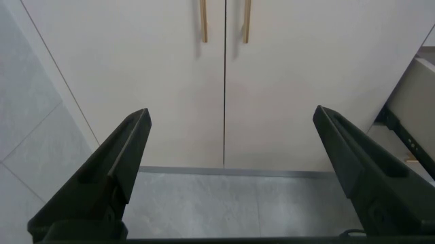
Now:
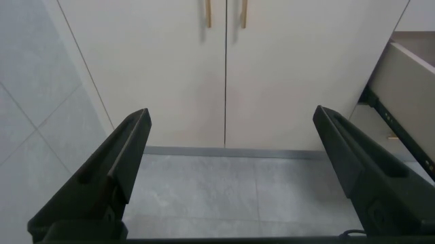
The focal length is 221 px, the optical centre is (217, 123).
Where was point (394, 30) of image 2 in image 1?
[422, 45]
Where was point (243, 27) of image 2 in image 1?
[245, 42]
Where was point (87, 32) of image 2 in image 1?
[62, 46]
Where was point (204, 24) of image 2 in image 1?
[200, 37]
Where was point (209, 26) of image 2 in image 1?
[204, 40]
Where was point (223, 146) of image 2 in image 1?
[222, 167]
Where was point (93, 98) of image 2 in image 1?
[75, 117]
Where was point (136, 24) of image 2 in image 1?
[119, 37]
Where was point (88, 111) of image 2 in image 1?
[69, 132]
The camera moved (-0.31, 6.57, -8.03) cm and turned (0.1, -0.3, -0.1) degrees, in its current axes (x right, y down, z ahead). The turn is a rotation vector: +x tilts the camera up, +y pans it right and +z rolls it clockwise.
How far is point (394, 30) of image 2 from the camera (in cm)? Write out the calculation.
Same point in image 1: (422, 45)
Lens distortion: too large to triangulate
Depth ~ 53.4 cm
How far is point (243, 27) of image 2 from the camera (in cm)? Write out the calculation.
Same point in image 1: (245, 42)
Lens distortion: small
With the camera's turn undone = (245, 42) rotated by (-0.1, 0.3, 0.1) degrees = (246, 42)
Disparity in y = 42 - 27 = 15 px
Pixels from centre = 42 - 123 = -81 px
Depth = (focal length * move down - pixels from centre * move ahead) / disparity = (221 * 6.57 - (-81) * (-8.03)) / 15 = (1451.97 - 650.43) / 15 = 801.54 / 15 = 53.4 cm
